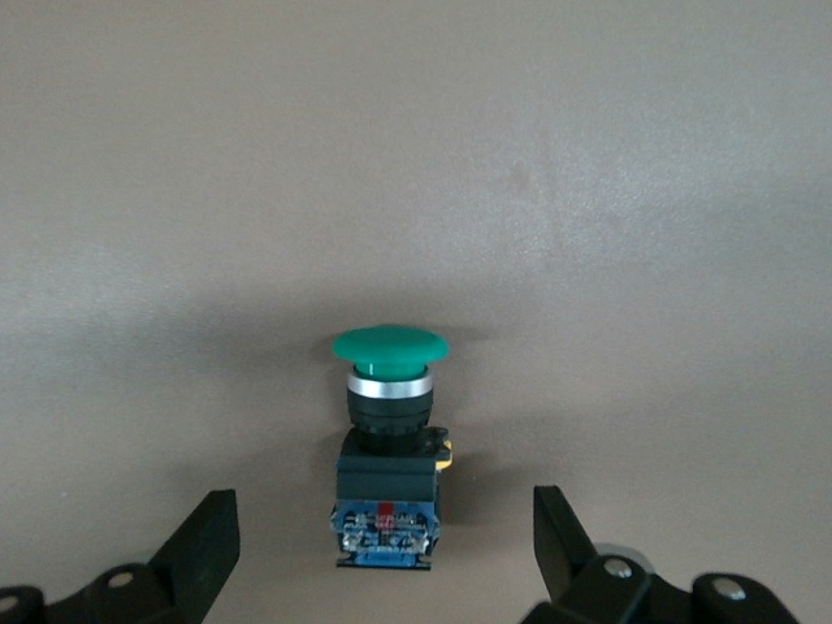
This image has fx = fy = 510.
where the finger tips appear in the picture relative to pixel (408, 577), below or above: above
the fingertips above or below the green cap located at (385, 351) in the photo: below
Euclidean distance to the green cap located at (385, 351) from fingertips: 5 cm
